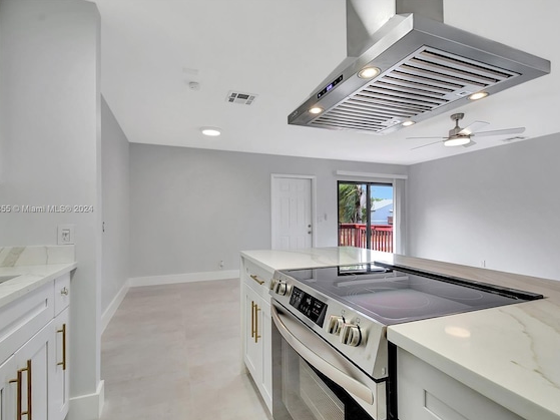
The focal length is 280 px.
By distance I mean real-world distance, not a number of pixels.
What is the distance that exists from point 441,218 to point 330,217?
236 centimetres

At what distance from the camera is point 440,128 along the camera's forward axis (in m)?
3.87

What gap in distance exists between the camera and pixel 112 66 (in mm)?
2284

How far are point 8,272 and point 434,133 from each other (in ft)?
15.7

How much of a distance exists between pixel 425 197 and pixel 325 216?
239 centimetres

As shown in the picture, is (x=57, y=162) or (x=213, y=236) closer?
(x=57, y=162)

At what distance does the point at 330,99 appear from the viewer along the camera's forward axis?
1.21m

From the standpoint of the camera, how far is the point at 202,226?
506 centimetres

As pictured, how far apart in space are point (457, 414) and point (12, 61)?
7.90 ft

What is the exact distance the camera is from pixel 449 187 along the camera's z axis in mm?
5712

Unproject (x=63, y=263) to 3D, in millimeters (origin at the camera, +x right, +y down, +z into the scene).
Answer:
(-1214, 298, 1604)

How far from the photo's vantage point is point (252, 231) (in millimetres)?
5384

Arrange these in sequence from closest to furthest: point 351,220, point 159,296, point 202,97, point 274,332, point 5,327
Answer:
point 5,327, point 274,332, point 202,97, point 159,296, point 351,220

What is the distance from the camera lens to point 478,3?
1560 millimetres

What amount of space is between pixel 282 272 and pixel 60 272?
1.11 m

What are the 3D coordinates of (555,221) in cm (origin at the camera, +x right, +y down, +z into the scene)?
(405, 16, 403)

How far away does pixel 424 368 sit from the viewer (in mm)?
609

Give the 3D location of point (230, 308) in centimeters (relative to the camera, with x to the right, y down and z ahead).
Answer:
(-61, 123, 352)

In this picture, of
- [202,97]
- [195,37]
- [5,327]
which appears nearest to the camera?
[5,327]

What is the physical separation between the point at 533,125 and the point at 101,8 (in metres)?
4.90

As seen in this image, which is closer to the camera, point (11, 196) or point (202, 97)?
point (11, 196)

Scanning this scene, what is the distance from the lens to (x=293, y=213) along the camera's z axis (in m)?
5.77

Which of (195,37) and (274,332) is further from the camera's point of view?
(195,37)
